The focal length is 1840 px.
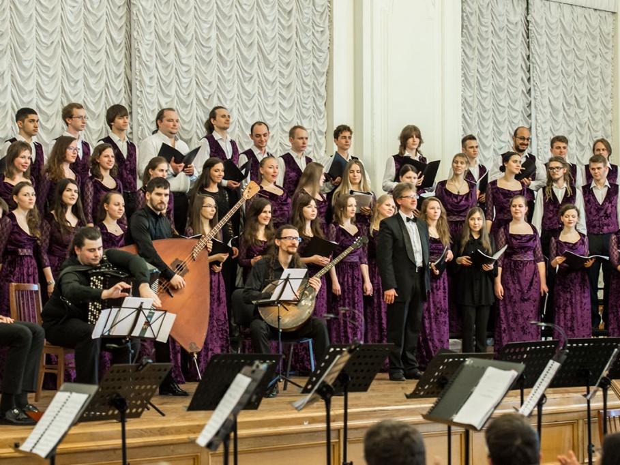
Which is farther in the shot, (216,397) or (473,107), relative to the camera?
(473,107)

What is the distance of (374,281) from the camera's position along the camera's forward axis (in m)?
16.0

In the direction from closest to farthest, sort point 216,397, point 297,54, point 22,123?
point 216,397, point 22,123, point 297,54

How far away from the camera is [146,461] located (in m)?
10.4

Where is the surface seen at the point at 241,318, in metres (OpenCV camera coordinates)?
(-0.51, 0.65, 13.79)

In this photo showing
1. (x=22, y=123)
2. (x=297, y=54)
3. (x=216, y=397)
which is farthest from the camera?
(x=297, y=54)

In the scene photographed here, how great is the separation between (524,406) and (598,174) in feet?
32.2

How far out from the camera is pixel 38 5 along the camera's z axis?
702 inches

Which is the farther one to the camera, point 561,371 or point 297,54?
point 297,54

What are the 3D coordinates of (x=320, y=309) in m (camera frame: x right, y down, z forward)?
(0.08, 0.63, 15.06)

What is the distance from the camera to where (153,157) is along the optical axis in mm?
14857

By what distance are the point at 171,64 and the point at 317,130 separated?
2.54 m

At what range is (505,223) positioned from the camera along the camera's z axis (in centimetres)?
1742

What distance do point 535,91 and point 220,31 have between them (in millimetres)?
5730

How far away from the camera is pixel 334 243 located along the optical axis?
14635mm

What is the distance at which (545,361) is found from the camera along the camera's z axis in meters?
10.8

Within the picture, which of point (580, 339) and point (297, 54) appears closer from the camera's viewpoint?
point (580, 339)

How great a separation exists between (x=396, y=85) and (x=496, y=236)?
14.6 feet

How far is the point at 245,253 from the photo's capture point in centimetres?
1486

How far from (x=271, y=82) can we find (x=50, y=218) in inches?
284

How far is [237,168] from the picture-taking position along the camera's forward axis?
15698 millimetres

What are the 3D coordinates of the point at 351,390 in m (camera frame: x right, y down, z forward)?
(0.24, 0.89, 10.41)

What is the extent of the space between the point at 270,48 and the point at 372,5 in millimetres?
1299
